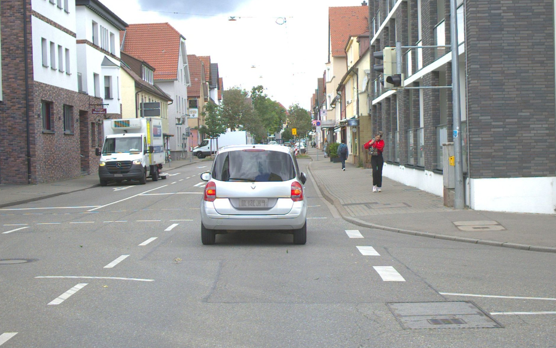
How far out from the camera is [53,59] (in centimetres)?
4551

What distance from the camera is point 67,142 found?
1854 inches

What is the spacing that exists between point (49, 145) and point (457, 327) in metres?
36.9

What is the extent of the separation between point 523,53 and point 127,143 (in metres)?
28.1

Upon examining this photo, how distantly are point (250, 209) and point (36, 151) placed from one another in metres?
29.6

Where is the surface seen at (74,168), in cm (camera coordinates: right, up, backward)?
(-969, 24, -4850)

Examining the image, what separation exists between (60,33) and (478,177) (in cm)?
2948

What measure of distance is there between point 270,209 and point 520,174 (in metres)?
7.81

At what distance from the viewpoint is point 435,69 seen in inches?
1121

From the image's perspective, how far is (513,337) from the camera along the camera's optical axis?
8.04 meters

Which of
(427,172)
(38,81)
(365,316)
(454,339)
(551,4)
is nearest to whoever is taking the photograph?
(454,339)

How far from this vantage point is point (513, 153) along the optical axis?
20863mm

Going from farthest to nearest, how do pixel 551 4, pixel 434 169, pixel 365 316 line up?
pixel 434 169, pixel 551 4, pixel 365 316

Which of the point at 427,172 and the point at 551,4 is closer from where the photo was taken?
the point at 551,4

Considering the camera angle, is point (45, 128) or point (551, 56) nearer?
point (551, 56)

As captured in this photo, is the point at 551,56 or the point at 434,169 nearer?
the point at 551,56

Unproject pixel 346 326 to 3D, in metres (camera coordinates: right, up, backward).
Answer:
(0.58, -1.28, -8.65)

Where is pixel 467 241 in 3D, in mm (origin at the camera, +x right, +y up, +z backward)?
(3125, -1104, -16809)

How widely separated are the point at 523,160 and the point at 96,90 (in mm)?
37387

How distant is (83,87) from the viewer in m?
51.0

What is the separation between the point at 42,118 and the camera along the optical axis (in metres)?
42.9

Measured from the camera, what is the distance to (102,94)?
185 ft

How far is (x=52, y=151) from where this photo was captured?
44.2 meters
